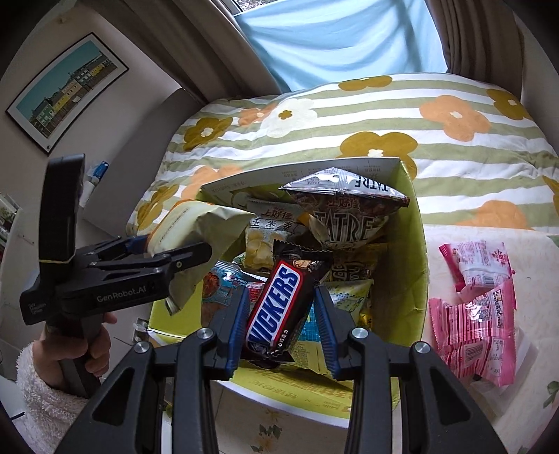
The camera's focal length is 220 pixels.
Depth-wise, pixel (132, 317) exceeds pixel (292, 384) by 85.3cm.
Pixel (302, 148) and pixel (188, 161) sit about 61.8cm from each other.
Pixel (188, 161) is at a depth of 100.2cm.
The range from the camera to pixel (302, 148) is 75.6cm.
Relative to the camera, pixel (323, 358) sits at a depth of 18.1cm.
distance from pixel (186, 97) to pixel (439, 137) is roughly 153.3cm
The distance from the camera to pixel (439, 137) is 50.0cm.
Pixel (132, 317) lies at a distance from pixel (323, 358) of about 135.1cm.
